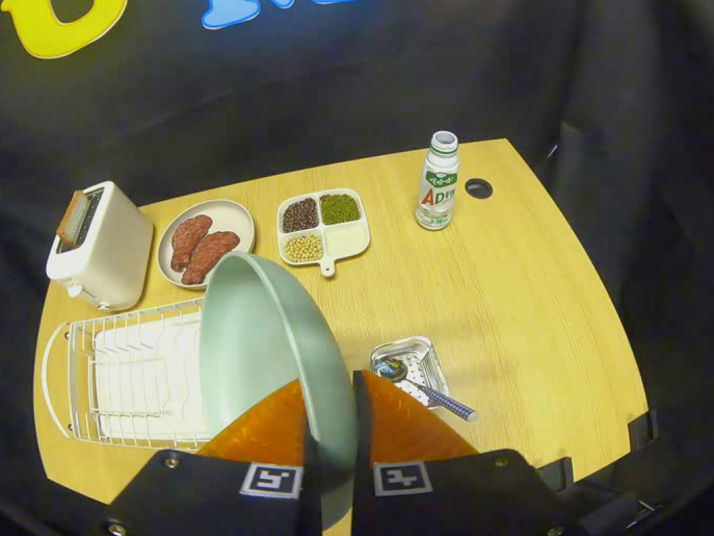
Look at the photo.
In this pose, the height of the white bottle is 19.4 cm.
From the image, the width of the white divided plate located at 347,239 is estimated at 16.1 cm.
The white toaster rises 17.8 cm from the tabletop.
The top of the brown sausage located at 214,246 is 2.8 cm above the tabletop.
